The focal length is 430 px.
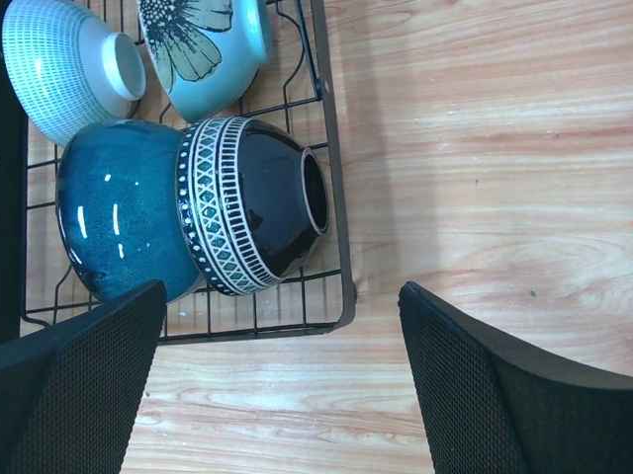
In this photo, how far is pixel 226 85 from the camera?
0.275 meters

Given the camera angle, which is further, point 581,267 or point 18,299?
point 18,299

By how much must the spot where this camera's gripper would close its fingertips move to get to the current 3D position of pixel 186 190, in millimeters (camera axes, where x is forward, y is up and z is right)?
(66, 43, -54)

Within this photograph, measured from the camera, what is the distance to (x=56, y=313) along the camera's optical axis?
33.6 centimetres

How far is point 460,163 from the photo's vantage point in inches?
11.85

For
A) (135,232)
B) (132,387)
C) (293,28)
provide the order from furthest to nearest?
(293,28) → (135,232) → (132,387)

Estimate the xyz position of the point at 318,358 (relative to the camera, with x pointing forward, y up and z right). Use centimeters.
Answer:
(30.6, -8.7, 0.1)

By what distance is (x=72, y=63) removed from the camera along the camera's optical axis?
0.906ft

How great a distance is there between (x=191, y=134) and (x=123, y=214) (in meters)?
0.056

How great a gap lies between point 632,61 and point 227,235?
0.284 m

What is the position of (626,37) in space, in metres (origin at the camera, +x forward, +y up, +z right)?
(0.286, 0.132, 0.204)

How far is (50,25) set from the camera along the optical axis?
0.887ft

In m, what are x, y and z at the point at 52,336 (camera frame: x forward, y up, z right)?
(0.090, -0.022, -0.058)

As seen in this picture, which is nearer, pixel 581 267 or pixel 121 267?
pixel 121 267

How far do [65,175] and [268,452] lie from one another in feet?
0.752

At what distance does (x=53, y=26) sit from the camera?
0.271 metres

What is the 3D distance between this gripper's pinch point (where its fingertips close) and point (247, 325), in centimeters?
18.3

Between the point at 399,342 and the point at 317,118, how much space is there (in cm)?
17.5

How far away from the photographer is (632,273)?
0.877 ft

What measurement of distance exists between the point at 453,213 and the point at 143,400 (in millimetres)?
277

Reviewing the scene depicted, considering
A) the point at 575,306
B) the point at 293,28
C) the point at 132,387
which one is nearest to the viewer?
the point at 132,387

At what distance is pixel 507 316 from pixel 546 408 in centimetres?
23.7

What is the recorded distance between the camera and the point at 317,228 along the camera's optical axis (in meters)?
0.244

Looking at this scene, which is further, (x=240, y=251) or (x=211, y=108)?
(x=211, y=108)

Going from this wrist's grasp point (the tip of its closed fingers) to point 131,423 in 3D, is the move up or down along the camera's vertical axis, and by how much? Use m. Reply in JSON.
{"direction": "down", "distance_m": 0.034}

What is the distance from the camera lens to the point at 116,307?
111mm

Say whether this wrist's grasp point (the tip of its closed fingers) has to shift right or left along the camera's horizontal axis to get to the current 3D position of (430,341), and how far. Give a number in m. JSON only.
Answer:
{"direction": "right", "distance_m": 0.043}
